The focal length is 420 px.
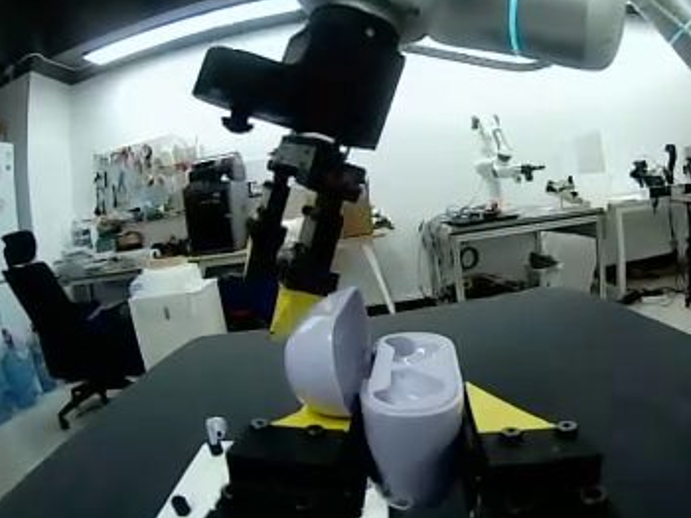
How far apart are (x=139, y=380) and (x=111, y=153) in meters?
3.43

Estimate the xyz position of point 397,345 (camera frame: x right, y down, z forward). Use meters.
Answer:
(0.014, 0.024, 0.114)

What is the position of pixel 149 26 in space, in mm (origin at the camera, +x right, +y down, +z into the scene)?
(-1599, -1707, 2595)

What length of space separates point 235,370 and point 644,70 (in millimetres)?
3955

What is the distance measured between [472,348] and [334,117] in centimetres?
35.8

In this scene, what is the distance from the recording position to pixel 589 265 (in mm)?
2505

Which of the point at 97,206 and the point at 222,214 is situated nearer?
the point at 222,214

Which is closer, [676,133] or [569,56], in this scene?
[569,56]

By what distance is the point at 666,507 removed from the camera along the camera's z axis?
0.15 metres

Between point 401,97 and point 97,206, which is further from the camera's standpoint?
point 97,206

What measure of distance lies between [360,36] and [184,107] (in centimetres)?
341.0

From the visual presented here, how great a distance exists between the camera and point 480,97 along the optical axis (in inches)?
114.80

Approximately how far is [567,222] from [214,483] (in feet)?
7.71

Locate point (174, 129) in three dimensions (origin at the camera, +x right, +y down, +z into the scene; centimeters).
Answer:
(-145.5, -102.9, 315.2)

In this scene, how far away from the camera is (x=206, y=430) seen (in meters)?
0.37

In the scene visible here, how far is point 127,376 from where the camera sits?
93.37 inches

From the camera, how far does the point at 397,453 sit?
92 millimetres

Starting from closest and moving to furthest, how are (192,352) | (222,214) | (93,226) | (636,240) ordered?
(192,352) → (222,214) → (636,240) → (93,226)

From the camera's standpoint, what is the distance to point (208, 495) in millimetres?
258

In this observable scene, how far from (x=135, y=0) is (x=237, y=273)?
2490 mm

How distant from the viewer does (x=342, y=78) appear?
0.21m

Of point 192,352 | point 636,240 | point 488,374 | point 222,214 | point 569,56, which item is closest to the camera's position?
point 569,56

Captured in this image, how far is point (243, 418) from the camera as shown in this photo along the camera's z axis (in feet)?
1.29
